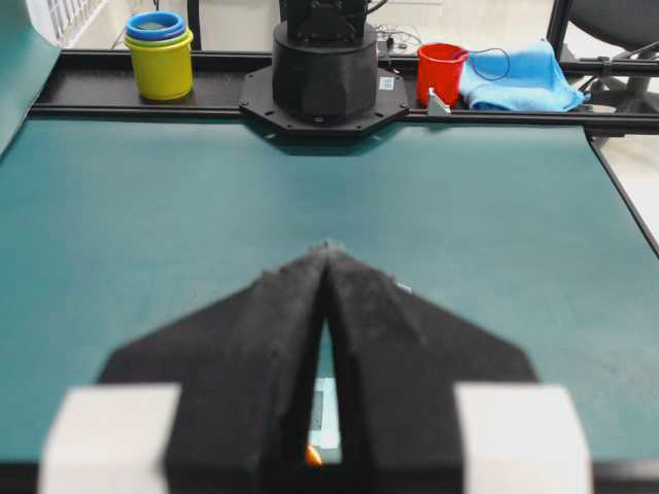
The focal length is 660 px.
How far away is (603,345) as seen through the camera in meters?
0.519

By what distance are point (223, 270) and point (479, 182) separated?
31.5 cm

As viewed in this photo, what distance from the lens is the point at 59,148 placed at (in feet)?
2.567

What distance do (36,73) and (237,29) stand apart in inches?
46.03

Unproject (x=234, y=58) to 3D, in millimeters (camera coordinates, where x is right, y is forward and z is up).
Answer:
(-125, 983, 276)

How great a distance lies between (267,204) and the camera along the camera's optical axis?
0.683 metres

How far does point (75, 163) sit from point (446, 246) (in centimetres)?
43.1

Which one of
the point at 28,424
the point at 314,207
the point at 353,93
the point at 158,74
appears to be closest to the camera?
the point at 28,424

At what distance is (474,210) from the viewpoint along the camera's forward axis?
2.232 feet

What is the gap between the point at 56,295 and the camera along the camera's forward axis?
1.819 feet

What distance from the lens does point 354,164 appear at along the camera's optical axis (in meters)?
0.761

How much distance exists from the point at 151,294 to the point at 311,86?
323 millimetres

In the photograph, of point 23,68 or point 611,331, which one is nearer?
point 611,331

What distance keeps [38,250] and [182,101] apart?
13.93 inches

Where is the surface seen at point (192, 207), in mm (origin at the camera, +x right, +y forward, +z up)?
(-130, 676, 36)

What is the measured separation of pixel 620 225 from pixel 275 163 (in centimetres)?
37.7

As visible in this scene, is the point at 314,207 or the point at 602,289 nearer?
the point at 602,289

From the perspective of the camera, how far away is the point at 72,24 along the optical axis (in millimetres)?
1198

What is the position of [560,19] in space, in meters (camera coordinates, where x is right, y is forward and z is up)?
(0.458, 1.230, 0.420)

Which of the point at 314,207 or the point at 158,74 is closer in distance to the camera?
the point at 314,207

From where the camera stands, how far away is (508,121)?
0.854 metres

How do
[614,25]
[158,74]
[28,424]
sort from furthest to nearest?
[614,25]
[158,74]
[28,424]

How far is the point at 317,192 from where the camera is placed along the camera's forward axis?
703 millimetres
